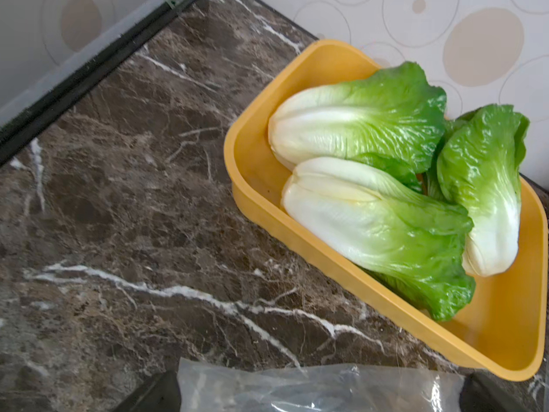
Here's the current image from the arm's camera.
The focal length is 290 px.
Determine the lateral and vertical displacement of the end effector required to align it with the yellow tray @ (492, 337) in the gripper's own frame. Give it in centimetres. right by 19.7 centimetres, down by 16.6 centimetres
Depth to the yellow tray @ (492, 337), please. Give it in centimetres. 32.7 centimetres
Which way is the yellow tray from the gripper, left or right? right
